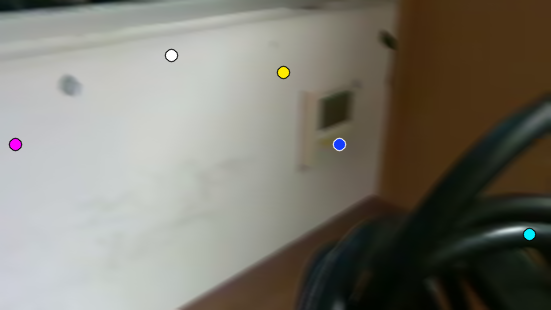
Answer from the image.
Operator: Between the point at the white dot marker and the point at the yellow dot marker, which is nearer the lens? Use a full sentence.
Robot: Comparing the point at the yellow dot marker and the point at the white dot marker, the smaller distance from the camera belongs to the point at the white dot marker.
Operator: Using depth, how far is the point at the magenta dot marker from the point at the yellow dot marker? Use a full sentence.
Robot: Taking depth into account, the point at the magenta dot marker and the point at the yellow dot marker are 354 millimetres apart.
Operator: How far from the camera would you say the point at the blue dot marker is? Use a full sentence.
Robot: The point at the blue dot marker lies at roughly 885 millimetres from the camera.
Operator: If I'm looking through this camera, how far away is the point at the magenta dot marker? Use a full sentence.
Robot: Looking through the camera, the point at the magenta dot marker is about 499 millimetres away.
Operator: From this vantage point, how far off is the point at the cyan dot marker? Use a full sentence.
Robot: From where the picture was taken, the point at the cyan dot marker is about 112 millimetres away.
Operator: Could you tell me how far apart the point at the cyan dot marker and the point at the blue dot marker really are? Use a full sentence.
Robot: A string stretched from the point at the cyan dot marker to the point at the blue dot marker would measure 775 millimetres.
